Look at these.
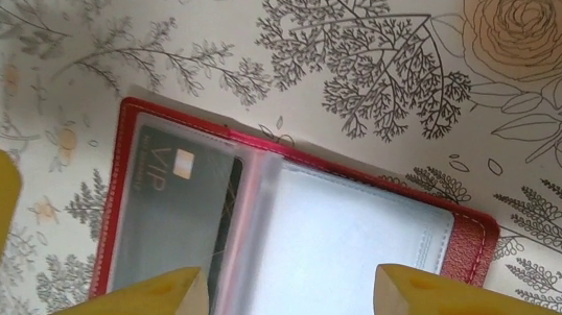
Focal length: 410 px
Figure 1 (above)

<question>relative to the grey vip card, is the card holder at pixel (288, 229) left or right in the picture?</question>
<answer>right</answer>
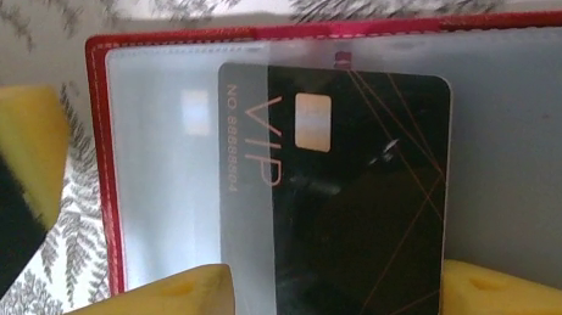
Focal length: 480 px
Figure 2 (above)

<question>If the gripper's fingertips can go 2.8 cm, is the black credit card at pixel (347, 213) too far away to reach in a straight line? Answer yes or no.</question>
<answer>no</answer>
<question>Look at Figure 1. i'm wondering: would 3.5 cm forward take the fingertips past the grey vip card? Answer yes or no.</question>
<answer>no</answer>
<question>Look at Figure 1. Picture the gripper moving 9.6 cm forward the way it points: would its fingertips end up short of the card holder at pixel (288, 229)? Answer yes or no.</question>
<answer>no</answer>
